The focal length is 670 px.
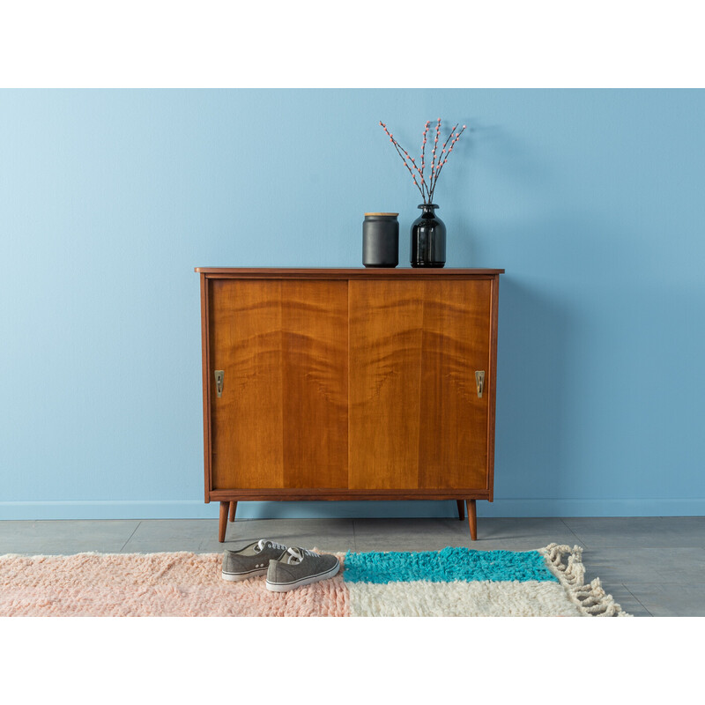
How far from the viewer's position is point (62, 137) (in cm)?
258

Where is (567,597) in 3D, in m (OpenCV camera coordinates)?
(0.64, 0.73, 2.00)

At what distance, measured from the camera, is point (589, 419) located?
2723 millimetres

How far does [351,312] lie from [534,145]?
105cm

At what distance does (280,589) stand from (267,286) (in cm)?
97

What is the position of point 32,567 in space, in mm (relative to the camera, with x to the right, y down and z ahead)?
(-1045, 703, 2189)

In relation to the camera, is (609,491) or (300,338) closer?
(300,338)

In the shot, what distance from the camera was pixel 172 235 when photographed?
2.62m

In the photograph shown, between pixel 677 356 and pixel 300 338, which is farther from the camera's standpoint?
pixel 677 356

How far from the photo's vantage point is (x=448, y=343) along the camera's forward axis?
7.55ft

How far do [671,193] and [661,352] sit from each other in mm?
634

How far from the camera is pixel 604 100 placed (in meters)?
2.61

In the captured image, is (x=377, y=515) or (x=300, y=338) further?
(x=377, y=515)

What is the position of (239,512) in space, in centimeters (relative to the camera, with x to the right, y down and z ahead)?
(-45, 64, 270)

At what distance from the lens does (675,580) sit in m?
2.14

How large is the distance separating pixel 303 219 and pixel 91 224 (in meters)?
0.82

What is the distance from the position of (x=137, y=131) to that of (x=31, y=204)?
500mm

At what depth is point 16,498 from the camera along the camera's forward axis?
269cm

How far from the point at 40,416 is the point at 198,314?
755mm

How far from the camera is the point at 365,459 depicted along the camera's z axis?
234cm

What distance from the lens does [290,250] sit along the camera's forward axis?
263 cm
